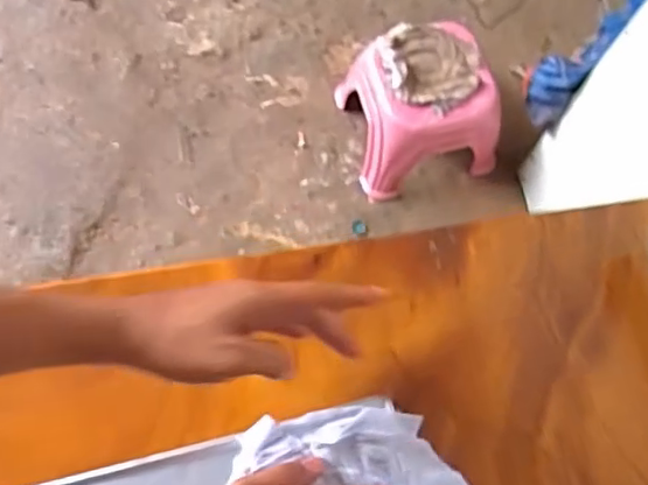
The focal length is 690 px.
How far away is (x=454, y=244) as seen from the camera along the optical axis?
0.591 metres

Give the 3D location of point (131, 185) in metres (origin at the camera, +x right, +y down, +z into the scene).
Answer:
(-0.425, -0.125, 1.512)

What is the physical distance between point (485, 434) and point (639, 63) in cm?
81.6

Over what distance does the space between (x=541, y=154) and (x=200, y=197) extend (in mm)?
716

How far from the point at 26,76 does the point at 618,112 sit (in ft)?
4.174

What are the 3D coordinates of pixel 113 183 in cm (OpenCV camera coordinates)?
(-46.5, -13.0, 151.5)

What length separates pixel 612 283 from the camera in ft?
1.961

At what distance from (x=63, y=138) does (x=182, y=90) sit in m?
0.291

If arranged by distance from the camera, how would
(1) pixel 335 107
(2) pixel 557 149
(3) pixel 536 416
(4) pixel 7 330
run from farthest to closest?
(1) pixel 335 107 → (2) pixel 557 149 → (3) pixel 536 416 → (4) pixel 7 330

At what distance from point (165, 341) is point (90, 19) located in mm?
1481

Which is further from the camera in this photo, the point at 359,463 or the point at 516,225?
the point at 516,225

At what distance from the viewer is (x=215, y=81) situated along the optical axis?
1.600m

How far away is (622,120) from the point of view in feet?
3.999

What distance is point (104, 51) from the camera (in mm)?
1617

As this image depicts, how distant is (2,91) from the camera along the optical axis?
61.22 inches

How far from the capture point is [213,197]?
4.909ft

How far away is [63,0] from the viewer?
5.590 feet

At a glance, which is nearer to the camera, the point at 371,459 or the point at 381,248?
the point at 371,459

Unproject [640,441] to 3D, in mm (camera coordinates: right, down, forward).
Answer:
(258, 162, 560)

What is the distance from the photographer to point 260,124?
1544mm

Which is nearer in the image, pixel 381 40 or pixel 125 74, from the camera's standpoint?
pixel 381 40

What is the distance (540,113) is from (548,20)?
1.342 ft

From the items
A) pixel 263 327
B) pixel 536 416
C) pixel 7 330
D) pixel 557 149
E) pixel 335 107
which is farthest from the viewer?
pixel 335 107
